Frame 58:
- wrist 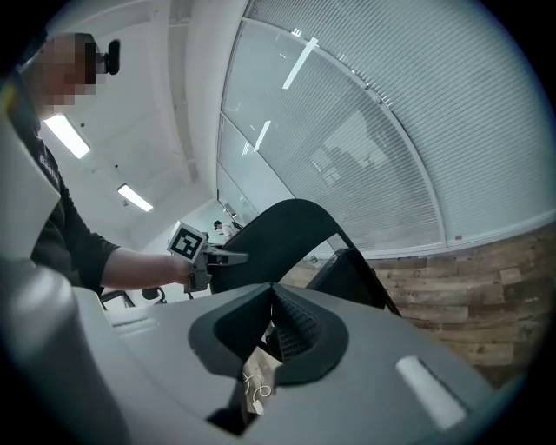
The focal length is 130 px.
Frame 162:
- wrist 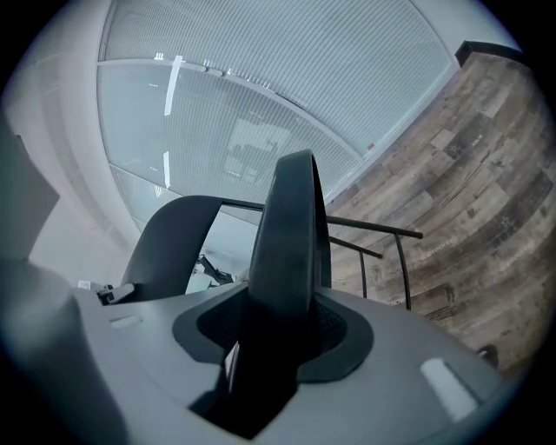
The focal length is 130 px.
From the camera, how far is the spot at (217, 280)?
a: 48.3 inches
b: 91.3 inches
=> b: 91.3 inches
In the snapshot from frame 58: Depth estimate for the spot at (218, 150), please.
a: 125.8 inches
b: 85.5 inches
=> b: 85.5 inches
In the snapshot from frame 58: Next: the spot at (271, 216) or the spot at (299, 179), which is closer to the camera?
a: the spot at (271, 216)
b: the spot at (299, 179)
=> a: the spot at (271, 216)
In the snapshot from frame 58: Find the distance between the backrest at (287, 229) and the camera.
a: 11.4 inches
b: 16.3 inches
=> b: 16.3 inches
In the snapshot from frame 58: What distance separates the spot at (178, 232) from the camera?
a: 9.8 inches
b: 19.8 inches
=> a: 9.8 inches
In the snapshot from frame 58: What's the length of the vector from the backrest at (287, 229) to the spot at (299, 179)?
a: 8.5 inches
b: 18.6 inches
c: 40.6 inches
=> c: 40.6 inches
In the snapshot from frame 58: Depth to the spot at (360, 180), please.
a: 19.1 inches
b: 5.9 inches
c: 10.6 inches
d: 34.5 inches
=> d: 34.5 inches
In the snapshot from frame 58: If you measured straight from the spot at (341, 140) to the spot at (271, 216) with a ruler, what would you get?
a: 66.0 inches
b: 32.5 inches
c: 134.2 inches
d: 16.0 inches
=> b: 32.5 inches
